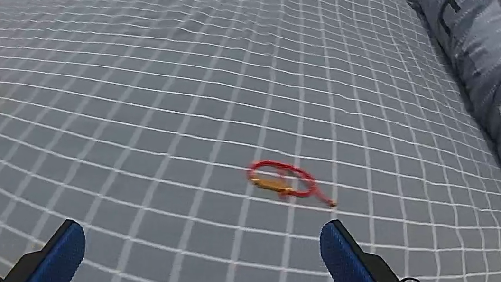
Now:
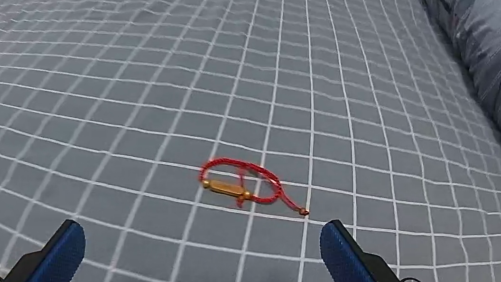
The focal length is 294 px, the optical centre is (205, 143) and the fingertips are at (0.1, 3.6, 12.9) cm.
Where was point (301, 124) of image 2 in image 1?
[324, 134]
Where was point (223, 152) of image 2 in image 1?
[264, 155]
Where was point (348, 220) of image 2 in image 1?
[365, 211]
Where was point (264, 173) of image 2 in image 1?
[300, 173]
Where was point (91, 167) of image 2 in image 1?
[153, 167]
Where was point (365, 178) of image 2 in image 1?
[377, 179]
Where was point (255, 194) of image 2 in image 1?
[294, 189]
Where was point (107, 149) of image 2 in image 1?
[166, 152]
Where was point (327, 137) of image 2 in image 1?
[346, 145]
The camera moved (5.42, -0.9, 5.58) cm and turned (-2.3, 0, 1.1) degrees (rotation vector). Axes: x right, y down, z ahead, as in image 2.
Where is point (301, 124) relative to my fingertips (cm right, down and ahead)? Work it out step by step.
Same point in image 1: (324, 134)
Lens distortion: too large to triangulate
Depth ~ 32.3 cm
Right of the camera ~ 10.9 cm
Down from the camera ~ -2.1 cm
Offset = (right, down, depth) - fingertips = (10.9, -2.1, 32.3) - (0.1, 3.6, 12.9) = (10.8, -5.7, 19.4) cm
If I closed now, would that point be between the fingertips? no
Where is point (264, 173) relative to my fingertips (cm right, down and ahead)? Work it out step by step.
Same point in image 1: (300, 173)
Lens distortion: too large to triangulate
Depth ~ 26.3 cm
Right of the camera = (x - centre x) * depth / focal length = (264 - 205) * 26.3 / 294 = 5.3 cm
Down from the camera = (y - centre y) * depth / focal length = (173 - 143) * 26.3 / 294 = 2.7 cm
Offset = (right, down, depth) - fingertips = (5.3, 2.7, 26.3) - (0.1, 3.6, 12.9) = (5.2, -0.9, 13.4) cm
If I closed now, would that point be between the fingertips? no
